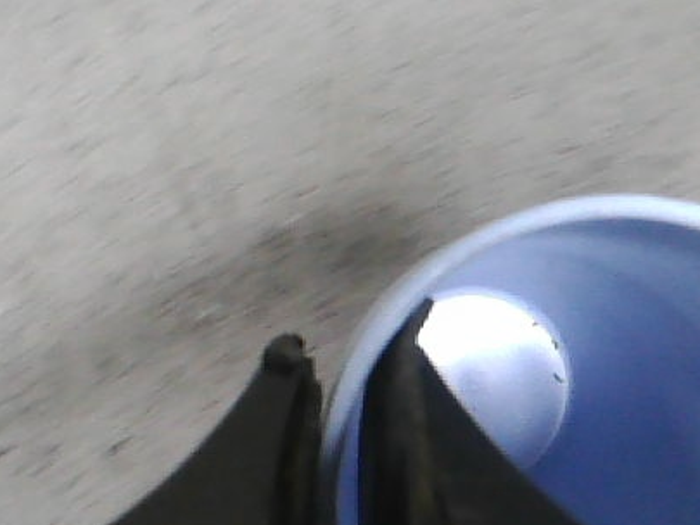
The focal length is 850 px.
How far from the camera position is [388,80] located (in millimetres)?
279

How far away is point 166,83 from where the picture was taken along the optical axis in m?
0.276

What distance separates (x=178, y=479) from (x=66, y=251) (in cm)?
19.9

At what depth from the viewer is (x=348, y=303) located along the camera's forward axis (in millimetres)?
265

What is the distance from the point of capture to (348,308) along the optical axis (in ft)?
0.869

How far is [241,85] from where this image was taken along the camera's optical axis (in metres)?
0.277

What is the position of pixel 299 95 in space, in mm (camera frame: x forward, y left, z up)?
(277, 17, 55)

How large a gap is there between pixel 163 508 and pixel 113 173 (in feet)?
0.687

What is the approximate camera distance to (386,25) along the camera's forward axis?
0.926 feet

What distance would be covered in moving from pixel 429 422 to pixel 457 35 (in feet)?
0.699

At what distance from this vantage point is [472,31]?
28.3 centimetres

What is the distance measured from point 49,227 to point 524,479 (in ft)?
0.707

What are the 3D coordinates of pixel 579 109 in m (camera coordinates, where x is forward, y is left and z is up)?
(0.279, -0.076, 0.051)

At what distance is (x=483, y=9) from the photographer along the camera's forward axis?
0.284 m

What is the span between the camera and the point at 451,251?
0.118 metres

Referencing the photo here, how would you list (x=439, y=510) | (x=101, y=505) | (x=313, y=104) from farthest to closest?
(x=313, y=104) > (x=101, y=505) > (x=439, y=510)

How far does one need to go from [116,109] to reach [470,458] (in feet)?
0.716

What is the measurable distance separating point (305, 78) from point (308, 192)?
3.9cm

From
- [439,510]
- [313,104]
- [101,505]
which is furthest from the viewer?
[313,104]

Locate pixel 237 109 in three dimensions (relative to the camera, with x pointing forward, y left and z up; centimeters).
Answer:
(27.5, 3.7, 5.0)

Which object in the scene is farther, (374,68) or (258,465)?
(374,68)

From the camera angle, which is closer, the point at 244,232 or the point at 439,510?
the point at 439,510
